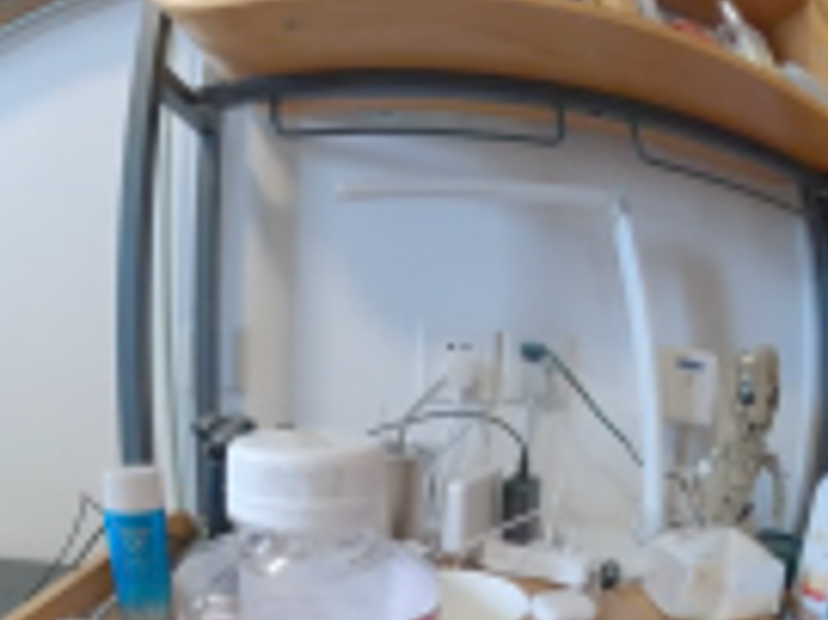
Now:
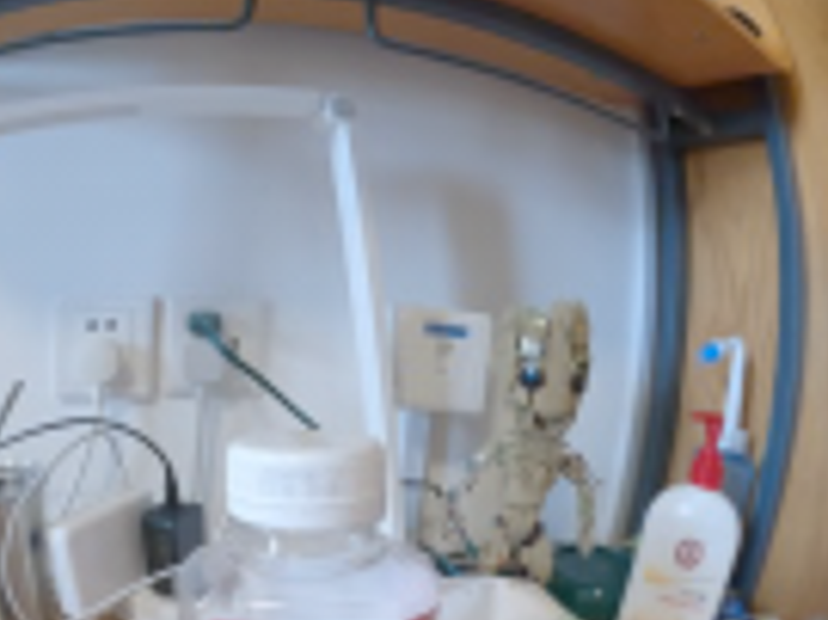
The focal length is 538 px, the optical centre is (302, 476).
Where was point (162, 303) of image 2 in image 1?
[502, 335]
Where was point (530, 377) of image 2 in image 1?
[745, 397]
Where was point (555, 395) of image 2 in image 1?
[760, 410]
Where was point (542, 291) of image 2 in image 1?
[747, 335]
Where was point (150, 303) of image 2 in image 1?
[494, 335]
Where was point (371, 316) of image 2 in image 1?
[648, 352]
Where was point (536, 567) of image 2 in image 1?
[750, 529]
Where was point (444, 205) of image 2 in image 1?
[682, 271]
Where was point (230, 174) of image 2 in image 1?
[542, 242]
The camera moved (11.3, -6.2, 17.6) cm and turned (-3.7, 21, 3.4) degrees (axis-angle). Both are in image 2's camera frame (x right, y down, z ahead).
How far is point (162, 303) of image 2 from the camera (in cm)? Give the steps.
In image 1: (502, 335)
Lens distortion: too large to triangulate
Depth ≈ 40.9 cm
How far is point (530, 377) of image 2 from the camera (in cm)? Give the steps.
In image 1: (745, 397)
Lens distortion: too large to triangulate
Depth ≈ 32.4 cm
